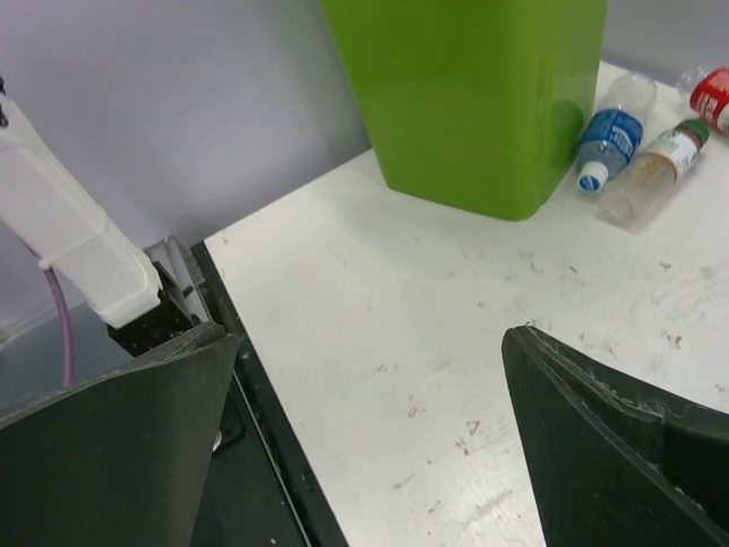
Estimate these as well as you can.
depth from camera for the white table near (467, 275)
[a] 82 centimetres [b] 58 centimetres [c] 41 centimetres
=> b
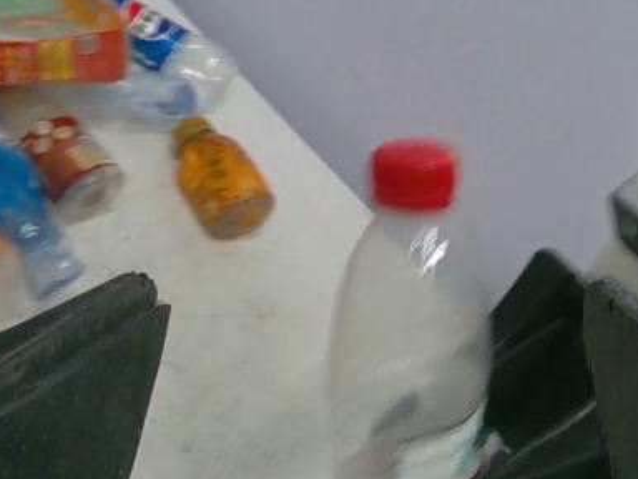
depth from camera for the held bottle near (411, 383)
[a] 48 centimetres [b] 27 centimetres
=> b
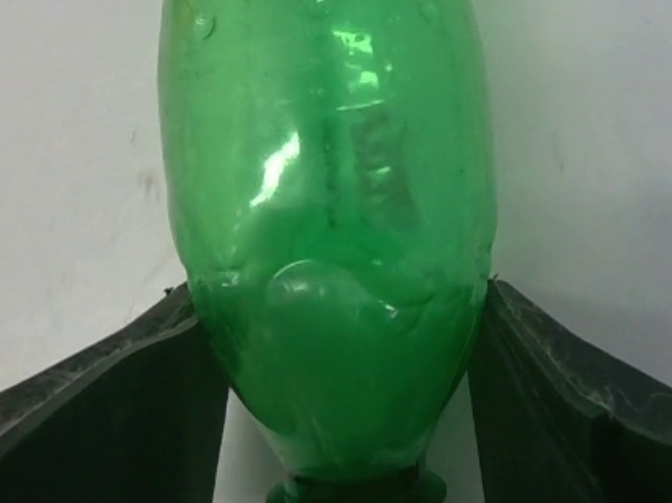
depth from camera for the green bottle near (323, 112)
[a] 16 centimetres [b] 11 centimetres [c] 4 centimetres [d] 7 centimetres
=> b
